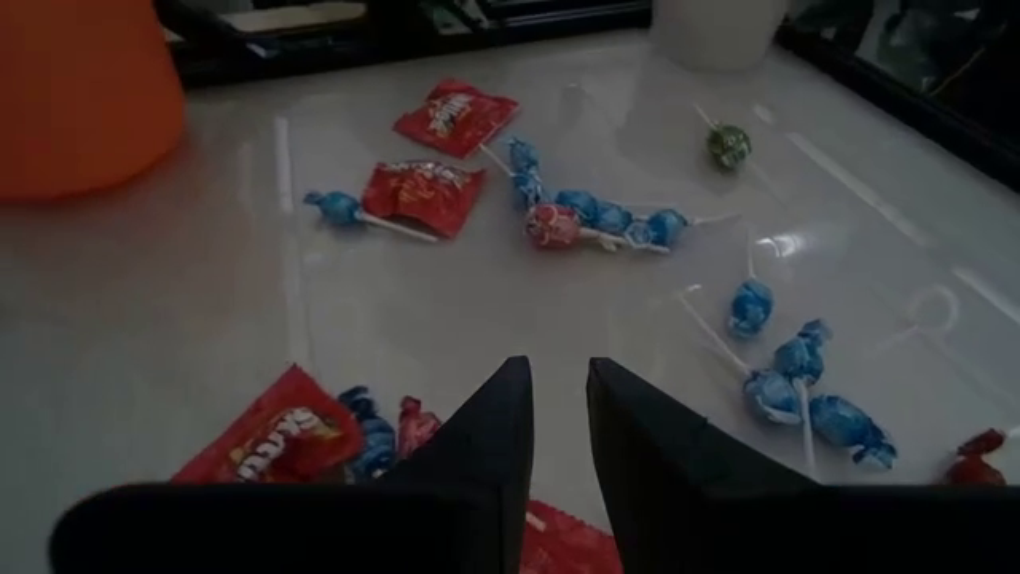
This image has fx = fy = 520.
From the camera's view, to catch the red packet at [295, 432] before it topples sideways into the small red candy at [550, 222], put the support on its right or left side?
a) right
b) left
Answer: a)
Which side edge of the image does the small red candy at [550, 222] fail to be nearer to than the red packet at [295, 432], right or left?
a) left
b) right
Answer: a)
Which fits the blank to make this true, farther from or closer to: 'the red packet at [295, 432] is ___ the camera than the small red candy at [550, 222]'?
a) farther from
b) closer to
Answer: b)
